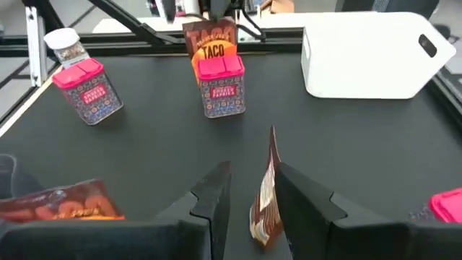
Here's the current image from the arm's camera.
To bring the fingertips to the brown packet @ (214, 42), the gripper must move 0.04 meters to the left, 0.06 meters up and 0.27 meters forward.
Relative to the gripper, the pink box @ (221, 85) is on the left.
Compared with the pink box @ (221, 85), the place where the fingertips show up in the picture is lower.
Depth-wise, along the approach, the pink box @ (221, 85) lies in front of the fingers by 0.24 meters.
